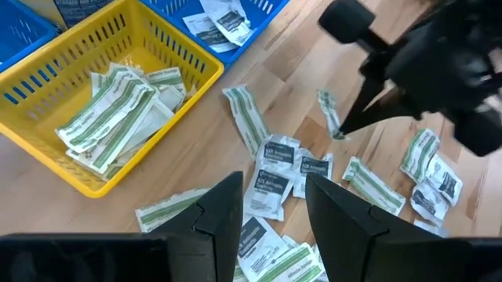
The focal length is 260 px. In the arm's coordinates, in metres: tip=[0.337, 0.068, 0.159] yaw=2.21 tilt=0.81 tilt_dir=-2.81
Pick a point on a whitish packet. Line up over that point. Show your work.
Whitish packet: pixel (429, 204)
Where the gripper would land: (215, 224)
Gap right in the image ≈ 0.267 m
Gap up in the image ≈ 0.031 m
Image right, in the arm's axes = (cos(yaw), sin(yaw)) = (cos(2.21), sin(2.21)) = (-0.597, 0.803)
Image up, in the arm's axes = (-sin(yaw), cos(yaw)) = (-0.803, -0.597)
Move = gap right × image right + gap up × image up = 0.267 × (-0.597, 0.803) + 0.031 × (-0.803, -0.597) = (-0.184, 0.196) m
New position = tip + move = (0.337, 0.068) + (-0.184, 0.196) = (0.153, 0.264) m
Distance to move = √((-0.184)² + 0.196²) = 0.269 m
Lined up before the move (within 0.02 m)? 0.269 ≥ 0.02, so no
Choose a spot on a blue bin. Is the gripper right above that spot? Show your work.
Blue bin: pixel (27, 30)
Where the gripper would land: (215, 224)
Gap right in the image ≈ -0.182 m
Gap up in the image ≈ 0.151 m
Image right, in the arm's axes = (cos(yaw), sin(yaw)) = (cos(2.21), sin(2.21)) = (-0.597, 0.803)
Image up, in the arm's axes = (-sin(yaw), cos(yaw)) = (-0.803, -0.597)
Move = gap right × image right + gap up × image up = -0.182 × (-0.597, 0.803) + 0.151 × (-0.803, -0.597) = (-0.013, -0.236) m
New position = tip + move = (0.337, 0.068) + (-0.013, -0.236) = (0.324, -0.168) m
Distance to move = √((-0.013)² + (-0.236)²) = 0.236 m
Lined up (within 0.02 m)? 0.236 ≥ 0.02, so no
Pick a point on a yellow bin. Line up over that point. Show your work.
Yellow bin: pixel (124, 35)
Where the gripper would land: (215, 224)
Gap right in the image ≈ -0.108 m
Gap up in the image ≈ 0.171 m
Image right, in the arm's axes = (cos(yaw), sin(yaw)) = (cos(2.21), sin(2.21)) = (-0.597, 0.803)
Image up, in the arm's axes = (-sin(yaw), cos(yaw)) = (-0.803, -0.597)
Move = gap right × image right + gap up × image up = -0.108 × (-0.597, 0.803) + 0.171 × (-0.803, -0.597) = (-0.073, -0.189) m
New position = tip + move = (0.337, 0.068) + (-0.073, -0.189) = (0.264, -0.121) m
Distance to move = √((-0.073)² + (-0.189)²) = 0.203 m
Lined up before the move (within 0.02 m)? 0.203 ≥ 0.02, so no
